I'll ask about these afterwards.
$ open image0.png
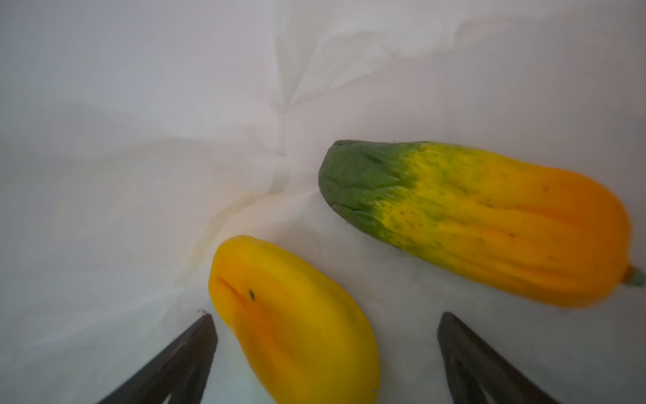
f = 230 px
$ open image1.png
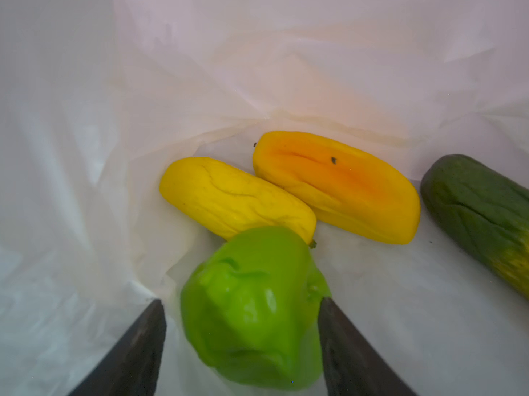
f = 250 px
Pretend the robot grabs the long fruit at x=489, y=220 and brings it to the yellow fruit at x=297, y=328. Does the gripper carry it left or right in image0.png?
left
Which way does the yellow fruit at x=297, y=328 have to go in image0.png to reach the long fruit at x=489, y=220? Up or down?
up
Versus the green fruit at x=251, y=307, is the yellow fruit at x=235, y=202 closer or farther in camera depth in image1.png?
farther
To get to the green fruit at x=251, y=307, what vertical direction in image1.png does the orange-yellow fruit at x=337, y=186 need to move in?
down
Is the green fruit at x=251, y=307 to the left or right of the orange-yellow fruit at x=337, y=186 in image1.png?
left
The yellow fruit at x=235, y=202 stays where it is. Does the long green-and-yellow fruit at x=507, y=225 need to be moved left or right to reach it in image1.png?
left
